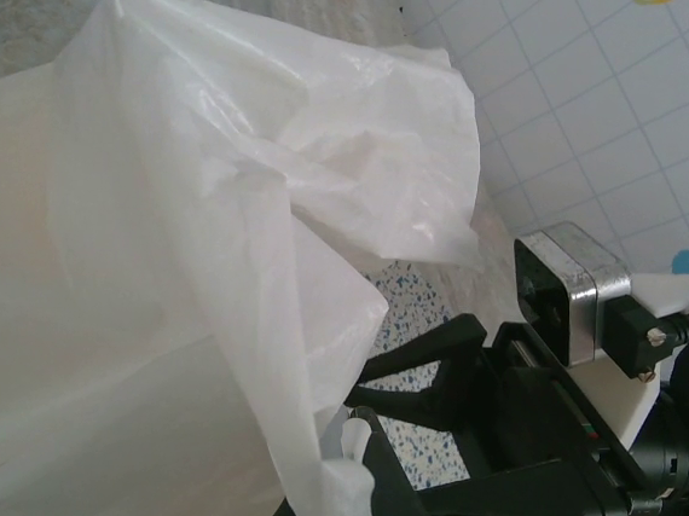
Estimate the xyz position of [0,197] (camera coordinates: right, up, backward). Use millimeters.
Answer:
(-174, 31, -238)

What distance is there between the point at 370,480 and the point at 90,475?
214 millimetres

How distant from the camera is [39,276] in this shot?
0.238 metres

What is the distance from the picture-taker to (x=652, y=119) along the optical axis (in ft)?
2.031

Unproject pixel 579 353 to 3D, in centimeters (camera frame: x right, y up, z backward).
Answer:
(8.4, -3.4, -16.7)

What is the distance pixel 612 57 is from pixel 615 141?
0.110m

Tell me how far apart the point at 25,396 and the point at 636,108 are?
72.3 cm

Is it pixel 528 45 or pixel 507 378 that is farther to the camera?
pixel 528 45

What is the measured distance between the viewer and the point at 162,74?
4.15 inches

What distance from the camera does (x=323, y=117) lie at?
0.419ft

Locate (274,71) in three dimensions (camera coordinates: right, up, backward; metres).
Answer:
(-0.017, 0.045, -0.116)

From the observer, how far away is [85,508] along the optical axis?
8.49 inches

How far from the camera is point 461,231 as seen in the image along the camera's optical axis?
0.161 meters

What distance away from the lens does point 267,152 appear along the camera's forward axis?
0.373 feet

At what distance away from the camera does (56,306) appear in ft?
0.783

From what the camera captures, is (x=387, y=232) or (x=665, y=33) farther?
(x=665, y=33)

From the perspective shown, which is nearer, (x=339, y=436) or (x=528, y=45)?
(x=339, y=436)

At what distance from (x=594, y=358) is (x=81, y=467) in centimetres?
23.0

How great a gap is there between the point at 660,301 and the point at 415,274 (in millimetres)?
328

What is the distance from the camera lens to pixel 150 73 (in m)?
0.106

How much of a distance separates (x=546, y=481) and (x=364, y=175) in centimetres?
11.7

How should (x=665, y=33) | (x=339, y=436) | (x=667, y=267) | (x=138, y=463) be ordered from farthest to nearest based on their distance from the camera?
(x=667, y=267) → (x=665, y=33) → (x=138, y=463) → (x=339, y=436)

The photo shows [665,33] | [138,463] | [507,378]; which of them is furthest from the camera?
[665,33]
